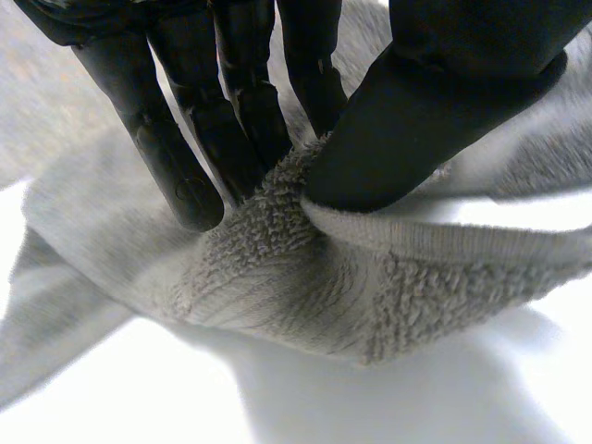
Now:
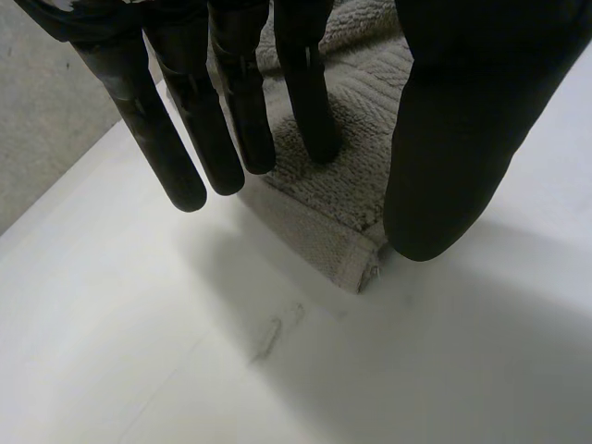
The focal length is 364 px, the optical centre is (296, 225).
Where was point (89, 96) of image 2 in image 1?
[109, 100]
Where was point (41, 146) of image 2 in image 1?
[57, 129]
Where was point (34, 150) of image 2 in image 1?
[51, 130]
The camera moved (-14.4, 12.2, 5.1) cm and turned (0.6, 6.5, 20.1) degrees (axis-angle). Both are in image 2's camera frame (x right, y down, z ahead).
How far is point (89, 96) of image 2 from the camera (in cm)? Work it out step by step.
Match in image 1: (109, 100)
Lens distortion: small
Without the rotation = (109, 100) rotated by (-0.6, -6.5, -20.1) degrees = (20, 179)
Shift in y = 179 - 96 = 83 px
Pixels from centre = 179 - 225 = -46 px
Depth = (focal length * move down - pixels from centre * move ahead) / shift = (364 * 12.2 - (-46) * 5.1) / 83 = (4440.8 - (-234.6)) / 83 = 4675.4 / 83 = 56.3 cm
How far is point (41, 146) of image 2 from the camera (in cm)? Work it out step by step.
Match in image 1: (57, 129)
Lens distortion: small
Without the rotation = (57, 129) rotated by (-0.6, -6.5, -20.1) degrees = (-26, 228)
Shift in y = 228 - 146 = 82 px
Pixels from centre = 228 - 225 = 3 px
Depth = (focal length * move down - pixels from centre * move ahead) / shift = (364 * 12.2 - 3 * 5.1) / 82 = (4440.8 - 15.3) / 82 = 4425.5 / 82 = 54.0 cm
